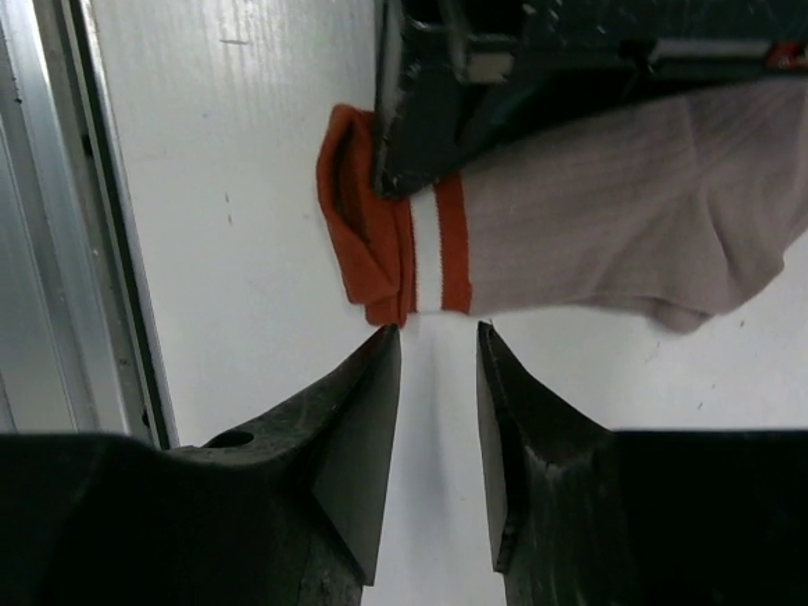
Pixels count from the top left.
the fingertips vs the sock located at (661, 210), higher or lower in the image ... lower
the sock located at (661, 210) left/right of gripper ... right
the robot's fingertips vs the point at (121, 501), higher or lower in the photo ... higher
